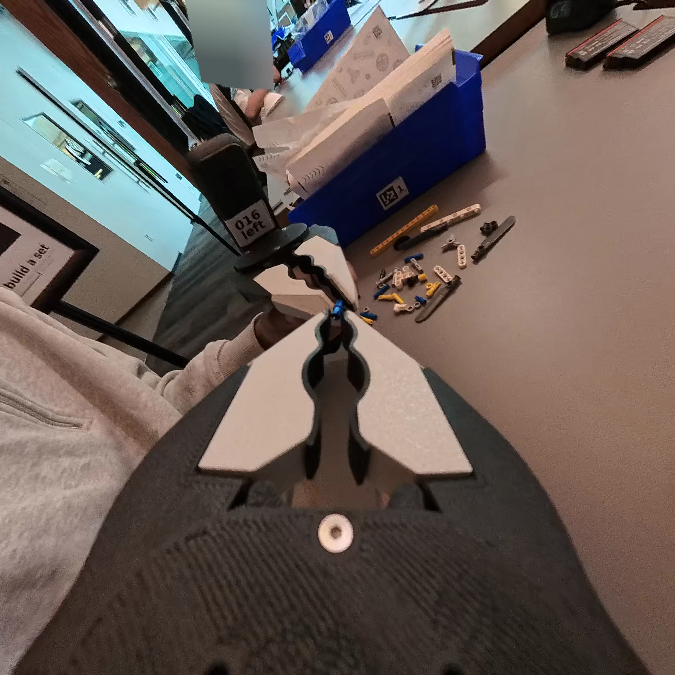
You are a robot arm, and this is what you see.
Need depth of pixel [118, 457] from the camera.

approx. 10.4 in

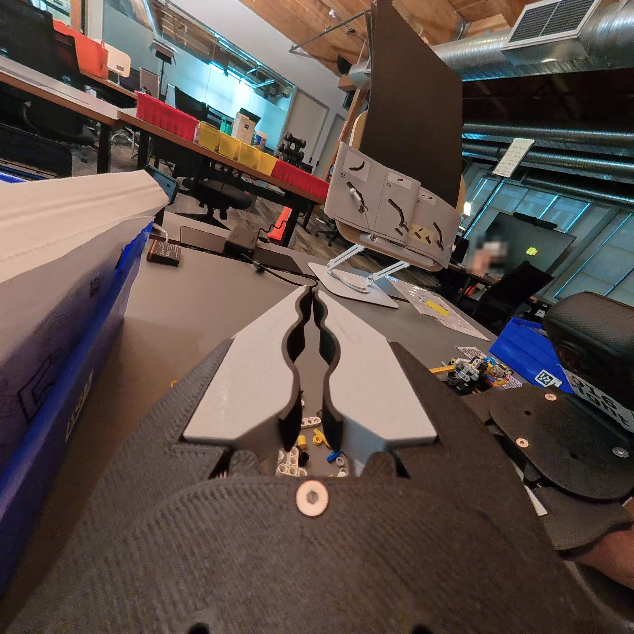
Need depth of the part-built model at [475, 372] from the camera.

approx. 17.0 in

